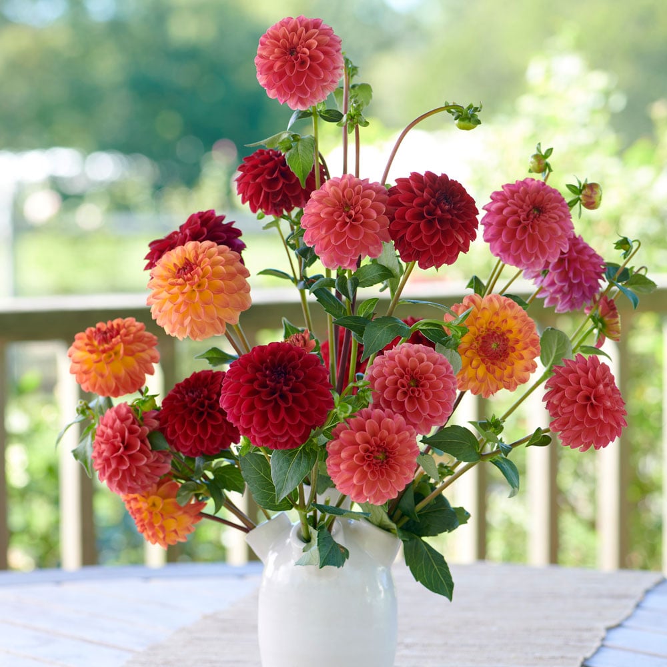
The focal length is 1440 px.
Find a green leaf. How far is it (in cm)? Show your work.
Location: (427, 565)
Endpoints: (401, 531), (451, 598)
Span in pixels = sqrt((451 - 401)^2 + (598 - 531)^2) = 84 px
Actual span ≈ 8.1 cm
Depth = focal length * actual span / span in pixels = 1440 * 8.1 / 84 = 138.9 cm
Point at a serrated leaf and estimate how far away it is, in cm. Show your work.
Location: (455, 443)
Endpoints: (422, 438), (478, 450)
Span in pixels = sqrt((478 - 422)^2 + (450 - 438)^2) = 57 px
Actual span ≈ 5.4 cm
Depth = focal length * actual span / span in pixels = 1440 * 5.4 / 57 = 136.4 cm
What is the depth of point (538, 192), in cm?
135.8
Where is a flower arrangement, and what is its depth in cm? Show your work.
Location: (365, 356)
Endpoints: (81, 460), (633, 240)
Span in pixels = sqrt((633 - 81)^2 + (460 - 240)^2) = 594 px
Actual span ≈ 55.9 cm
Depth = focal length * actual span / span in pixels = 1440 * 55.9 / 594 = 135.5 cm
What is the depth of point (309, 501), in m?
1.38
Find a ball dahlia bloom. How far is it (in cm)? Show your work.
Location: (276, 395)
Endpoints: (220, 396), (331, 395)
Span in pixels = sqrt((331 - 220)^2 + (396 - 395)^2) = 111 px
Actual span ≈ 9.7 cm
Depth = focal length * actual span / span in pixels = 1440 * 9.7 / 111 = 125.8 cm
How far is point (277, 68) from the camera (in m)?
1.34
